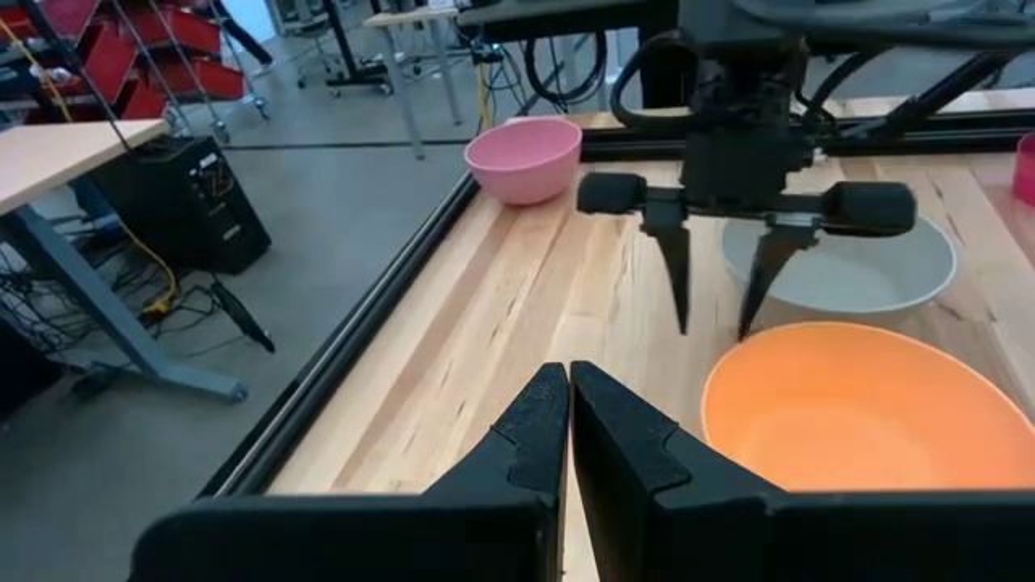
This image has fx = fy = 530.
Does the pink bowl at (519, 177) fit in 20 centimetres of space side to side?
yes
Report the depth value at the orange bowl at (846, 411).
36.7 centimetres
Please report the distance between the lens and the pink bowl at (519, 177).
62.8 centimetres
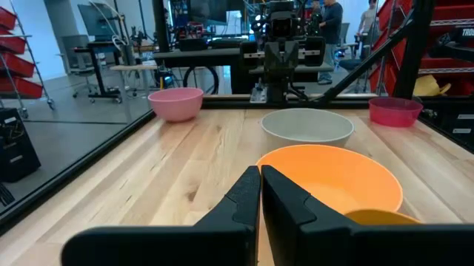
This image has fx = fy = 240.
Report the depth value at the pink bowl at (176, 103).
61.6 centimetres
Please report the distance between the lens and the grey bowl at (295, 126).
54.6 centimetres
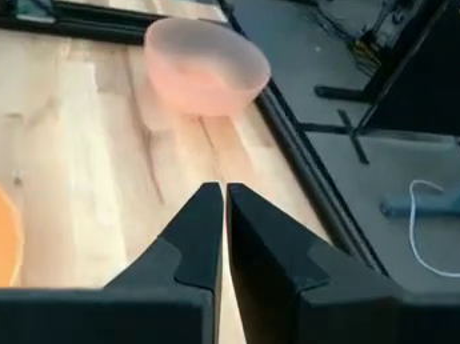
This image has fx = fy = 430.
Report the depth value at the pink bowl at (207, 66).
67.5 centimetres
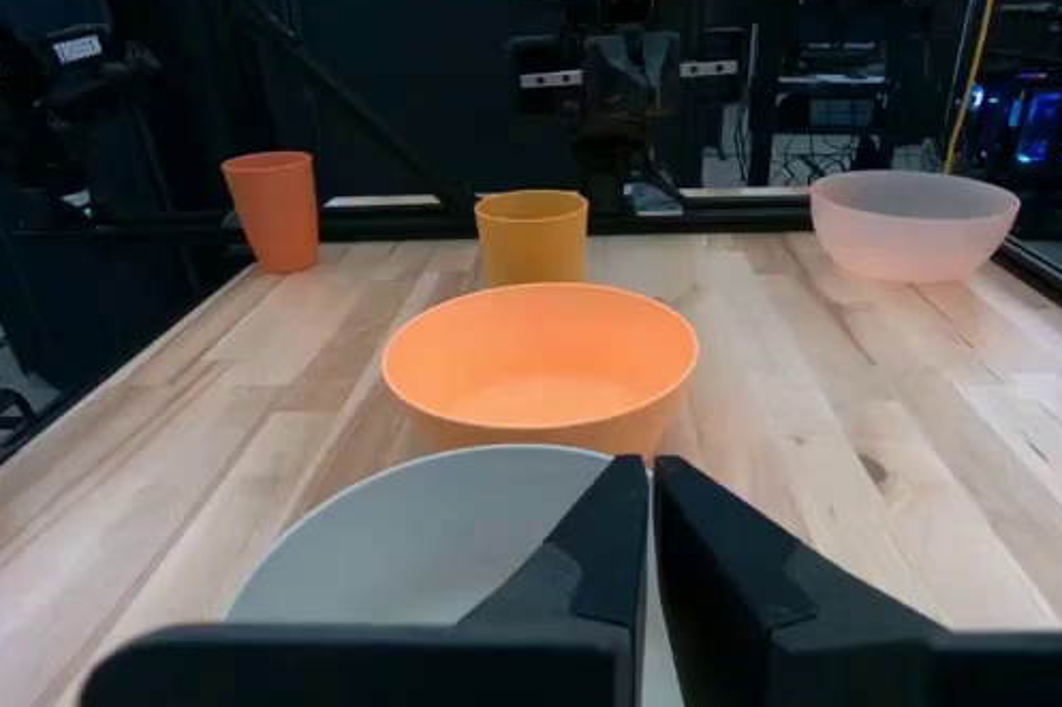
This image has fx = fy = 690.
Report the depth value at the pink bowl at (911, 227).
56.7 centimetres
